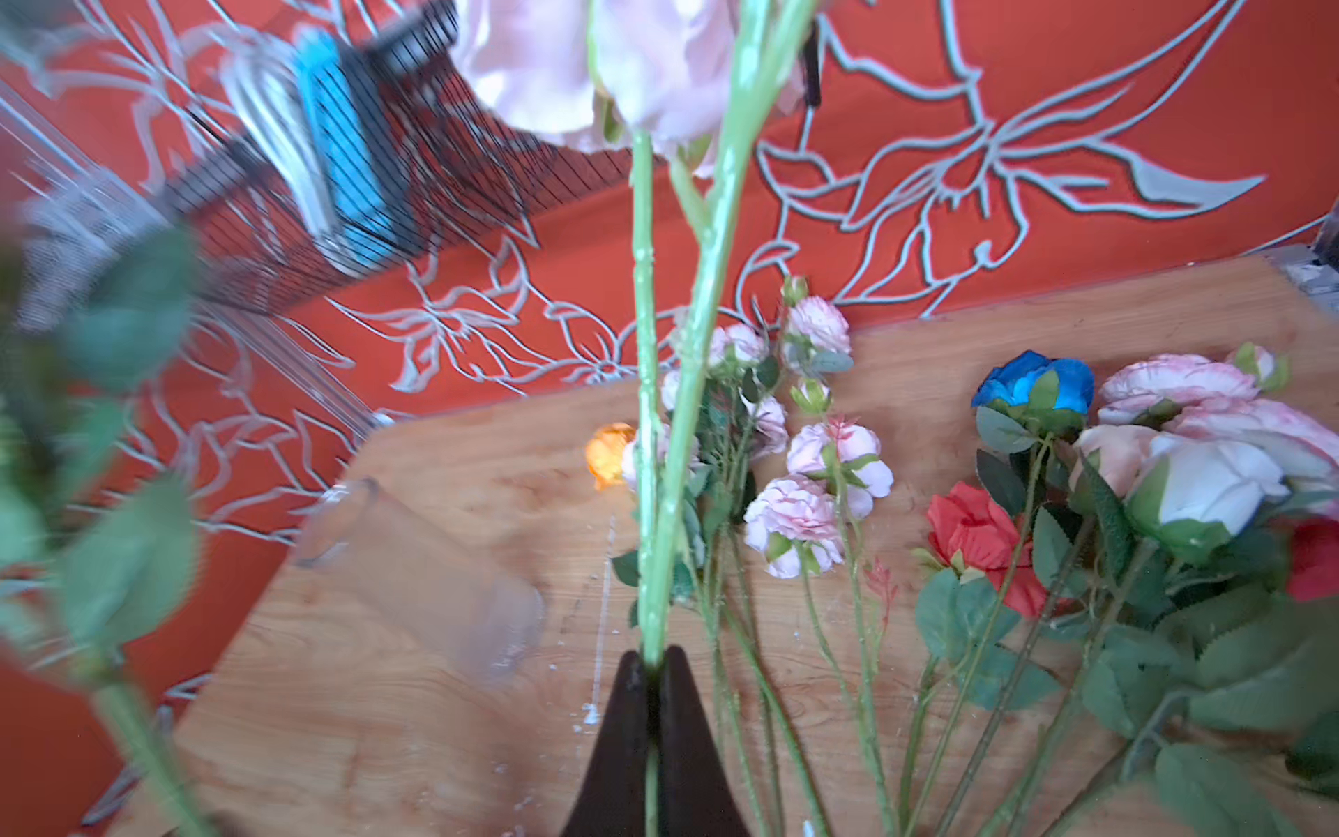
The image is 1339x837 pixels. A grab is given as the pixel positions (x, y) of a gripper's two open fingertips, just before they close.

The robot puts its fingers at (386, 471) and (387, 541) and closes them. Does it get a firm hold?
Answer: No

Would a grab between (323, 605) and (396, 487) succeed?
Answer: Yes

